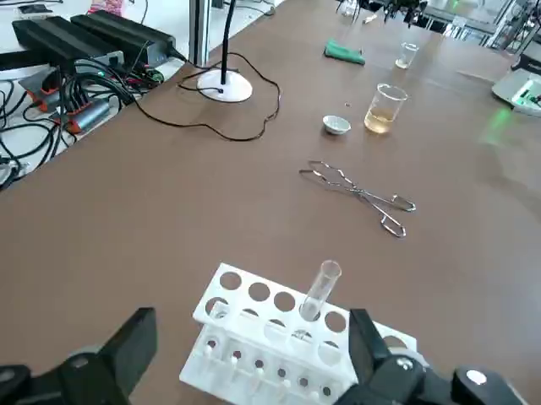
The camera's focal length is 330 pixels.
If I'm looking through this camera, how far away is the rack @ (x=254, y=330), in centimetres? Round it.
32 centimetres
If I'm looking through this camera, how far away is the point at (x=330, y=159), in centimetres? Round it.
71 centimetres
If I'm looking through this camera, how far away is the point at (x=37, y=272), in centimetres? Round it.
41 centimetres
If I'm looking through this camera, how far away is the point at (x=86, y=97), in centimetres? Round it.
66 centimetres
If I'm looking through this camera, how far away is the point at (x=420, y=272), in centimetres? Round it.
54 centimetres
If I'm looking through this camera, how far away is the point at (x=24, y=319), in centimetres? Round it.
37 centimetres
